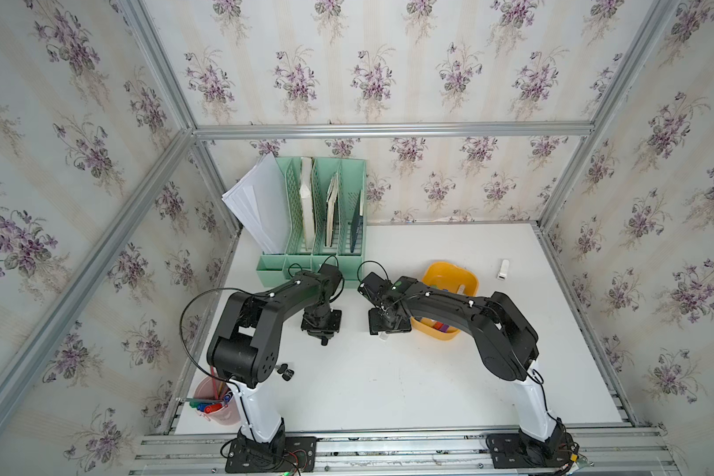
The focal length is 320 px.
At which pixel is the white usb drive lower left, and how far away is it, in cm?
(319, 374), 87.1 cm
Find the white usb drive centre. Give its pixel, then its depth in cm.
(374, 344), 92.4 cm
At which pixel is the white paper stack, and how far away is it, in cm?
(261, 200), 96.5 cm
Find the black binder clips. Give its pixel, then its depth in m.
(287, 375), 0.858 m
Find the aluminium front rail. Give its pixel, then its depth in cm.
(364, 457), 75.3 cm
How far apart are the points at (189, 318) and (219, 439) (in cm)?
37.1
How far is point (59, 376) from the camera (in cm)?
58.0
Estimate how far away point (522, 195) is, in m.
1.194
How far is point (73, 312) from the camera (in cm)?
56.4
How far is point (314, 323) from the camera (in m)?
0.819
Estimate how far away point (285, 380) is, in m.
0.860
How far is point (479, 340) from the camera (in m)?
0.532
